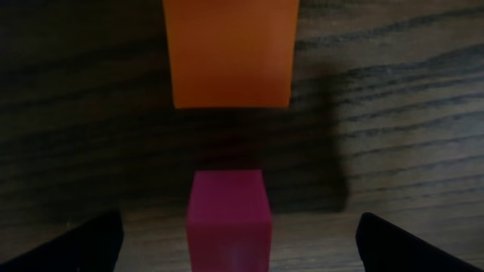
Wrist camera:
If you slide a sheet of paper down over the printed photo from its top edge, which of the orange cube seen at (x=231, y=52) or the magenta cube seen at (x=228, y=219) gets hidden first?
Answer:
the orange cube
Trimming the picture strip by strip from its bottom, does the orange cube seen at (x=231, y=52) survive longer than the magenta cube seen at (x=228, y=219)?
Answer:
yes
